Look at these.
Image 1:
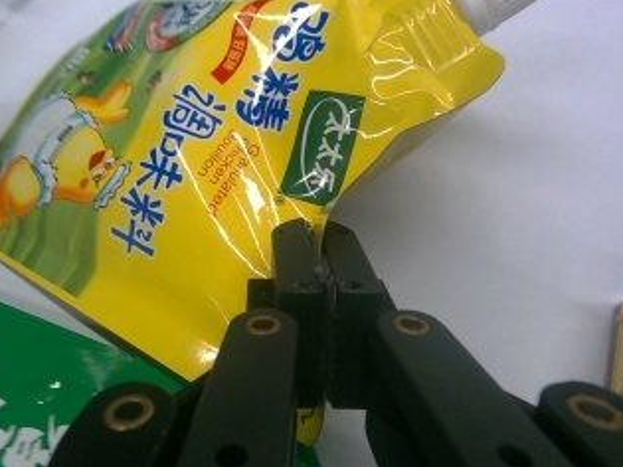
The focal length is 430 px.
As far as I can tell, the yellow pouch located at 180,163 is 117 millimeters from the camera.
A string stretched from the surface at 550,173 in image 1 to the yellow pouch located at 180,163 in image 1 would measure 121 millimeters.
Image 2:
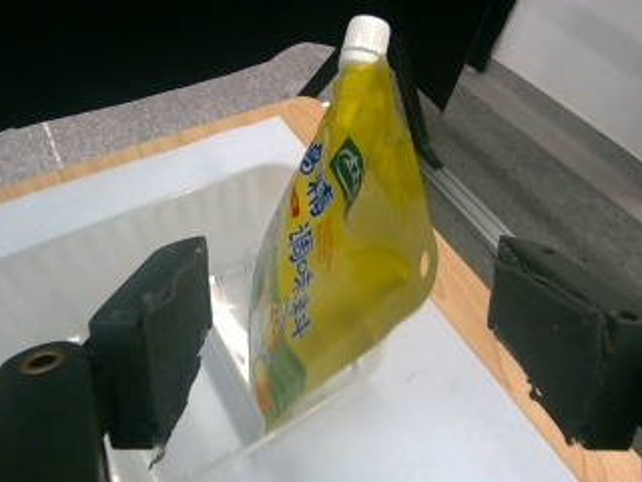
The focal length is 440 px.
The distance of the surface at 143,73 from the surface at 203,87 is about 304 millimeters.
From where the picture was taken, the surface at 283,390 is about 213 millimeters away.
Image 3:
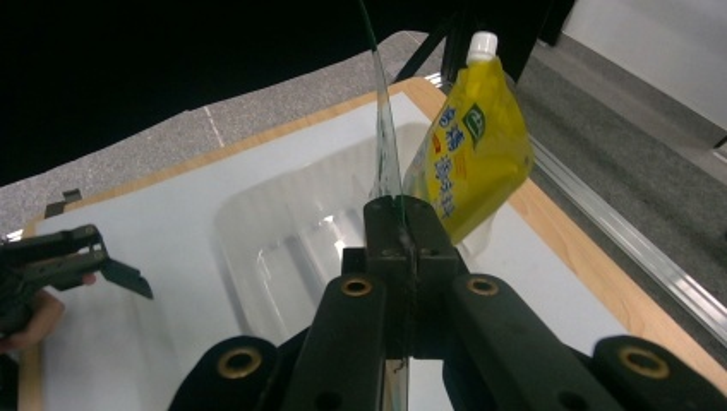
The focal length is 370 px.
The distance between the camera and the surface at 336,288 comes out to 71 millimeters.
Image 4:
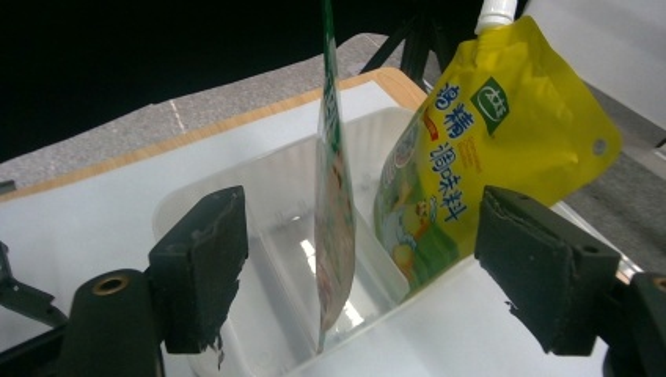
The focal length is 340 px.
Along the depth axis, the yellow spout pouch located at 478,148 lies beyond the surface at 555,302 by 131 millimeters.
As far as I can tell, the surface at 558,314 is 73 millimeters from the camera.
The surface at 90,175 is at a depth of 384 millimeters.
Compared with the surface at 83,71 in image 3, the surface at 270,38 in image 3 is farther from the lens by 220 millimeters.
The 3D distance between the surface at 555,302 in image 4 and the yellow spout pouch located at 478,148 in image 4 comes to 146 millimeters.
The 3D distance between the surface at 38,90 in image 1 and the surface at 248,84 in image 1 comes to 124 millimeters.
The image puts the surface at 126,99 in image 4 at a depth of 1143 millimeters.
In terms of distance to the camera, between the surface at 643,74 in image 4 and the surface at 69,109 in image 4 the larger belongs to the surface at 643,74 in image 4.
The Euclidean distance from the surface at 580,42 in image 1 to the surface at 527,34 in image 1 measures 19 millimeters.
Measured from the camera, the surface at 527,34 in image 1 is 180 millimeters away.
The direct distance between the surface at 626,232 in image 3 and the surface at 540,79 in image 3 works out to 761 millimeters.
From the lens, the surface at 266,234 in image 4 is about 331 millimeters away.
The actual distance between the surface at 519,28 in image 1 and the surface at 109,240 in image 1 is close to 179 millimeters.
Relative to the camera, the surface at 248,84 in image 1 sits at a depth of 114 millimeters.
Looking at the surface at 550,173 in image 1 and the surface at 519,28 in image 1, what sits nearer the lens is the surface at 550,173 in image 1.
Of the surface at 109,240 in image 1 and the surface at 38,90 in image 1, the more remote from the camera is the surface at 38,90 in image 1.
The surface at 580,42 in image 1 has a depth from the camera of 175 millimeters.
